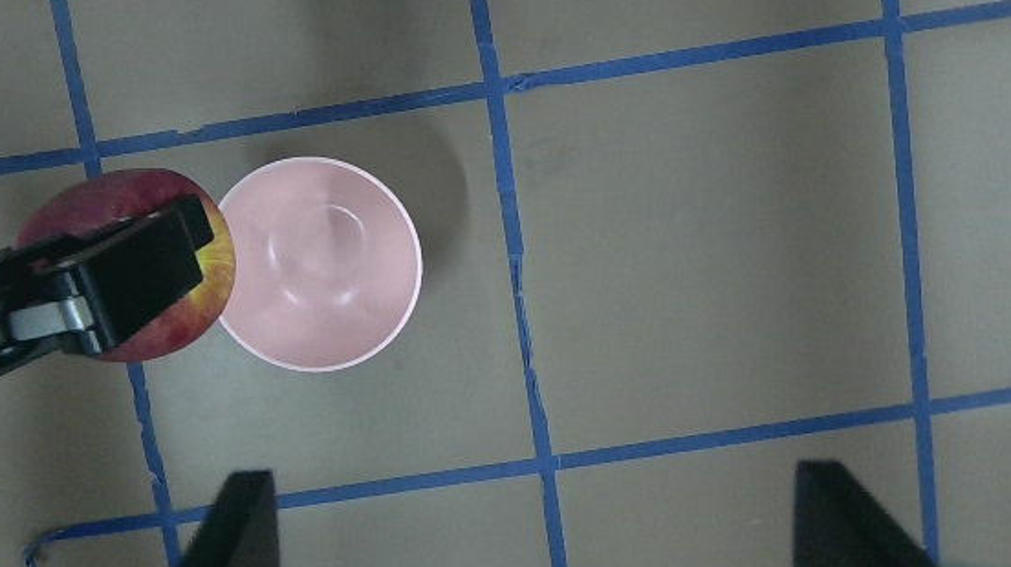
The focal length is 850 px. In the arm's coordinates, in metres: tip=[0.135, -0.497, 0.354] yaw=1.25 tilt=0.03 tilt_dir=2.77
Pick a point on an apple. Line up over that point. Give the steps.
Apple: at (127, 194)
Spot straight below the gripper: (491, 232)
Offset right in the picture ≈ -0.141 m
Offset up in the picture ≈ 0.044 m
Picture right, in the arm's axes = (cos(yaw), sin(yaw)) = (cos(1.25), sin(1.25)) = (0.315, 0.949)
Picture up, in the arm's axes = (-sin(yaw), cos(yaw)) = (-0.949, 0.315)
Move = offset right × picture right + offset up × picture up = -0.141 × (0.315, 0.949) + 0.044 × (-0.949, 0.315) = (-0.086, -0.120) m
Target = tip + move = (0.135, -0.497) + (-0.086, -0.120) = (0.049, -0.617) m
Length of the move = √((-0.086)² + (-0.120)²) = 0.148 m
Already lined up (within 0.02 m)? 0.148 ≥ 0.02, so no
